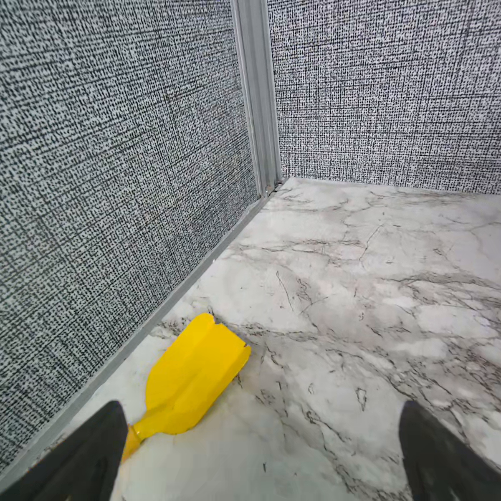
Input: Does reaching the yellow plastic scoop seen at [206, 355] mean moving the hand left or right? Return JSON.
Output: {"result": "left"}
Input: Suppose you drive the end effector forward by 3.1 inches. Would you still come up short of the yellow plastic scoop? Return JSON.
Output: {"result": true}
